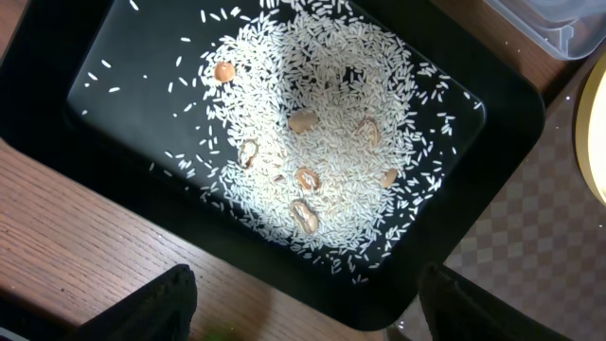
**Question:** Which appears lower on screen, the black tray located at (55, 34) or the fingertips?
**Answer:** The fingertips.

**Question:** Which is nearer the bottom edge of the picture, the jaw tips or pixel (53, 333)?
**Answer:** Pixel (53, 333).

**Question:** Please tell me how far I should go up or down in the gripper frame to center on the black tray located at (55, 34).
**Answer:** Up: 2.6 in.

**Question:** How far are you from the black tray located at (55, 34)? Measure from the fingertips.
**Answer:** Approx. 7.4 in.

